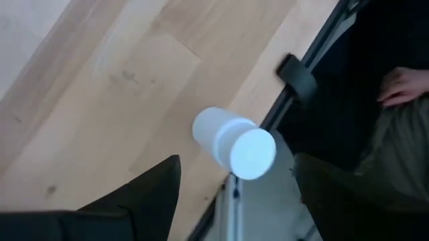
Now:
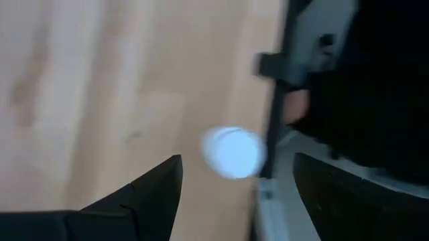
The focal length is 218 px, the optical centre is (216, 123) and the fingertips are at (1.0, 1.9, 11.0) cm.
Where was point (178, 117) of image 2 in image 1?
[185, 80]
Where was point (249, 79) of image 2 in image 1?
[268, 72]
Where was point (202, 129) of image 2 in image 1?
[205, 105]
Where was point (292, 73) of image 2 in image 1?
[303, 86]
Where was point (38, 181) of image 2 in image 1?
out of view
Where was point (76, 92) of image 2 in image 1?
out of view
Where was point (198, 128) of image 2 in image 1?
[200, 101]
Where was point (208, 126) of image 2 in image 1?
[211, 104]
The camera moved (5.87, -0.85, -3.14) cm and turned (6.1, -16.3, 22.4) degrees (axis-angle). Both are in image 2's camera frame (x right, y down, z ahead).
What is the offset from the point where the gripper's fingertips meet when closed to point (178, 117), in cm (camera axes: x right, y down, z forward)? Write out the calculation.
Match in image 1: (185, 80)
Lens distortion: small
Corrected for the turn = (185, 80) rotated by (-6.1, 16.3, -22.4) degrees = (237, 106)
Parallax in x = 237 - 178 = 59 px
Pixels from centre = 237 - 216 = 21 px
Depth = (focal length × move right - pixels from centre × move ahead) / parallax = (218 × 5.87 - 21 × (-3.14)) / 59 = (1279.66 - (-65.94)) / 59 = 1345.6 / 59 = 22.8 cm
Right of the camera = (x - centre x) × depth / focal length = (178 - 216) × 22.8 / 218 = -4.0 cm
Down from the camera = (y - centre y) × depth / focal length = (117 - 123) × 22.8 / 218 = -0.6 cm
Offset = (right, down, depth) - fingertips = (-4.0, -0.6, 22.8) - (1.0, 1.9, 11.0) = (-5.0, -2.5, 11.8) cm
Would closing now pinch that exact spot? no
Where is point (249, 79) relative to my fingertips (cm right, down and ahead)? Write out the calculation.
Match in image 1: (268, 72)
Lens distortion: small
Corrected for the turn = (268, 72) rotated by (-6.1, 16.3, -22.4) degrees = (314, 62)
Parallax in x = 314 - 249 = 65 px
Pixels from centre = 314 - 216 = 98 px
Depth = (focal length × move right - pixels from centre × move ahead) / parallax = (218 × 5.87 - 98 × (-3.14)) / 65 = (1279.66 - (-307.72)) / 65 = 1587.38 / 65 = 24.4 cm
Right of the camera = (x - centre x) × depth / focal length = (249 - 216) × 24.4 / 218 = 3.7 cm
Down from the camera = (y - centre y) × depth / focal length = (79 - 123) × 24.4 / 218 = -4.9 cm
Offset = (right, down, depth) - fingertips = (3.7, -4.9, 24.4) - (1.0, 1.9, 11.0) = (2.7, -6.8, 13.4) cm
Would closing now pinch that exact spot? no
